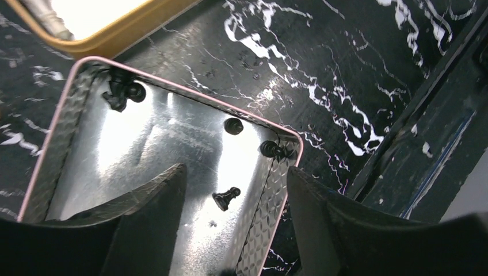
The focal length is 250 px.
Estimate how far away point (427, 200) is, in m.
0.314
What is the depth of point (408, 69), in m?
0.289
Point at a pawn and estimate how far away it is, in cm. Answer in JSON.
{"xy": [222, 198], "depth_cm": 22.9}
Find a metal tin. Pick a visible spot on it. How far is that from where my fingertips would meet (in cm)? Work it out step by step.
Where the fingertips would meet: pixel (235, 170), depth ≈ 14.9 cm
Metal tin: pixel (110, 148), depth ≈ 20.4 cm
Forward = object depth − fingertip depth = 20.4 − 14.9 = 5.5 cm
Right of the fingertips ≈ -10.4 cm
Down from the fingertips ≈ -1.1 cm
Total distance = √(forward² + right² + down²) = √(5.5² + (-10.4)² + (-1.1)²) = 11.8 cm
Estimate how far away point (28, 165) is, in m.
0.191
